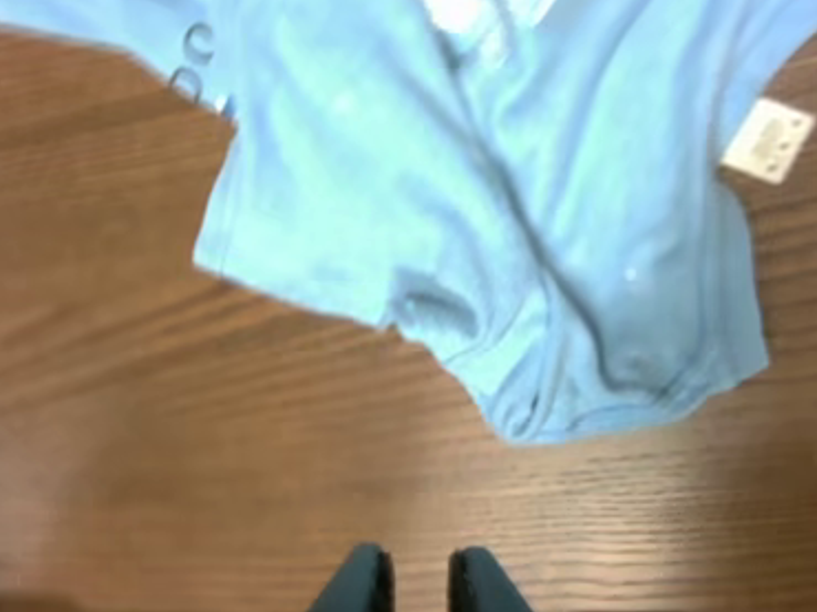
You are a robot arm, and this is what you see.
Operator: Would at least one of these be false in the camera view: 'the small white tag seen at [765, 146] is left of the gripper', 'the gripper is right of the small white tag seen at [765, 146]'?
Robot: yes
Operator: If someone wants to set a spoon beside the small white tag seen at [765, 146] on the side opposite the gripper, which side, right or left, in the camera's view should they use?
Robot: right
